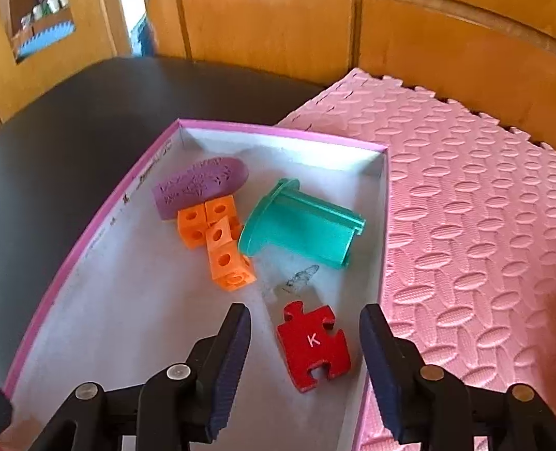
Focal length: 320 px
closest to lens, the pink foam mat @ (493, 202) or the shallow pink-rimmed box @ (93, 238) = shallow pink-rimmed box
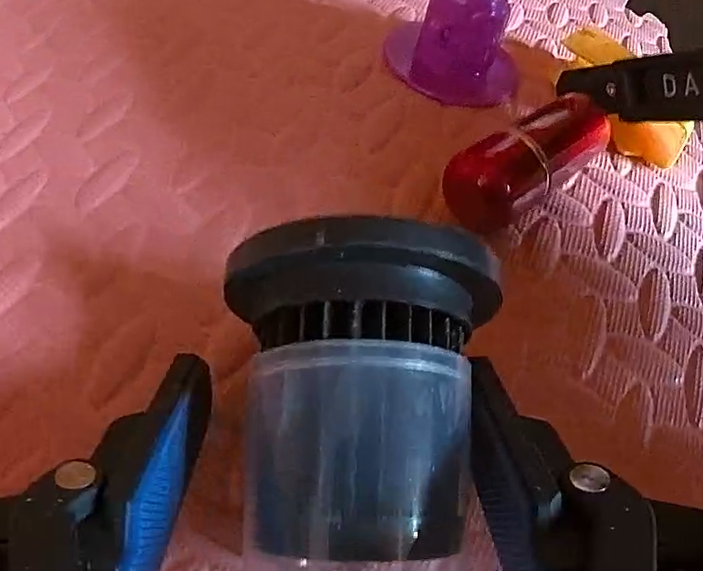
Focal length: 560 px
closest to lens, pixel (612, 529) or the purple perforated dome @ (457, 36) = pixel (612, 529)
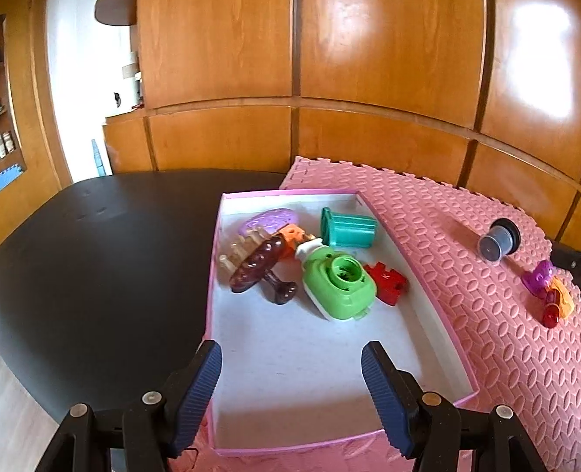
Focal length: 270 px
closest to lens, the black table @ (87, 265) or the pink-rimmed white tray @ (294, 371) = pink-rimmed white tray
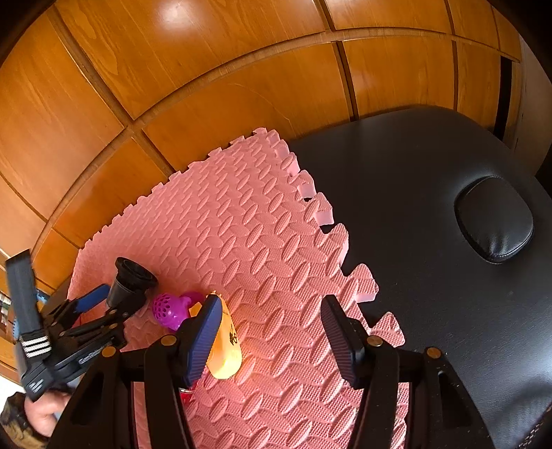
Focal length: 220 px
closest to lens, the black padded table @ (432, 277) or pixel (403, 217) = black padded table @ (432, 277)
